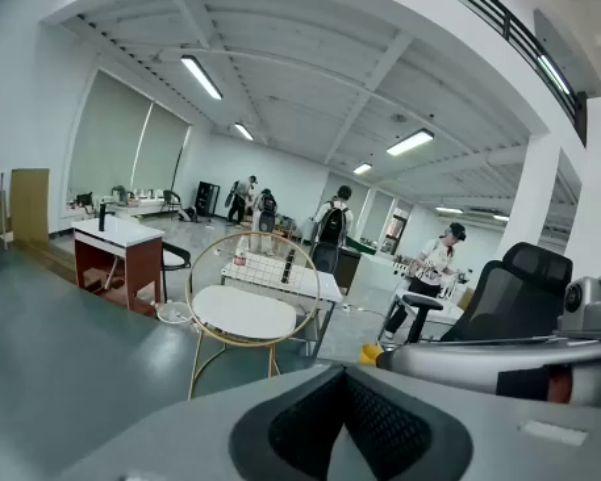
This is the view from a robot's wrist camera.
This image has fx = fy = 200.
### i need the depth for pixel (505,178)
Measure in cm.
201.7 cm.

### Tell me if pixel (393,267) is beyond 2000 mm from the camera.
yes

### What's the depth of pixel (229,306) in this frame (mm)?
It's roughly 723 mm from the lens.

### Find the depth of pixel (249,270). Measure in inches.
Maybe 44.6 in.

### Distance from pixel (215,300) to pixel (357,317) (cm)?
Looks like 213.1 cm.

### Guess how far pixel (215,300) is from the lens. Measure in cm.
The depth is 73.5 cm.

